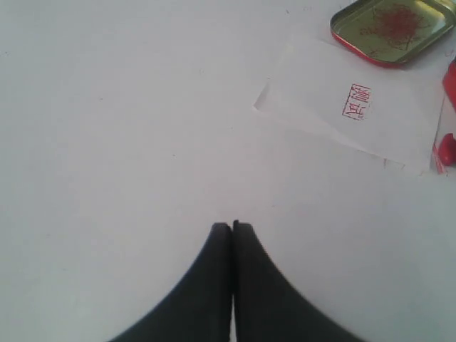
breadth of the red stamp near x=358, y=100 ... 2 centimeters
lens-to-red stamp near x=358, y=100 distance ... 30 centimeters
